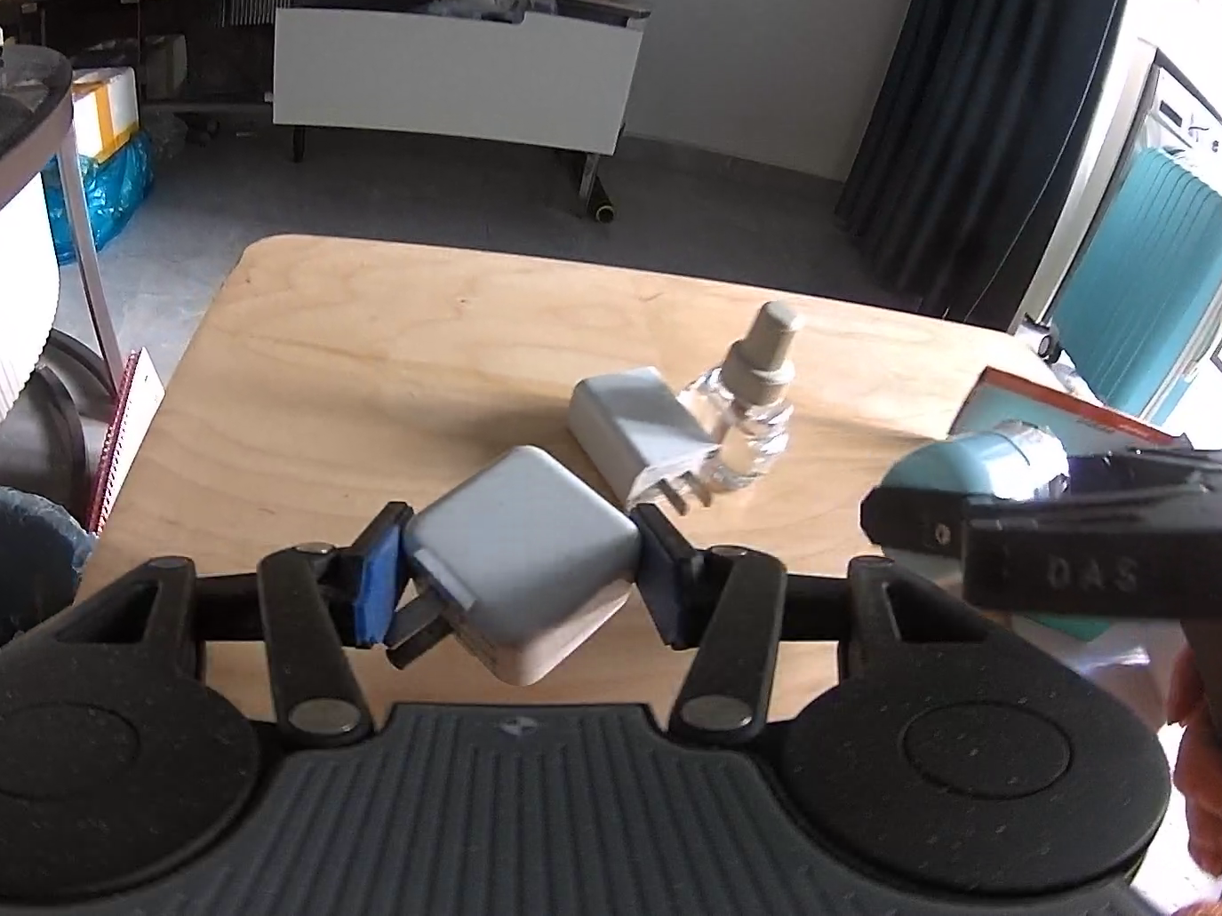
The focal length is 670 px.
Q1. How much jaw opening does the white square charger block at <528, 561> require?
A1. 0.040 m

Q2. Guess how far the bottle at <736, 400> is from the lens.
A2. 0.244 m

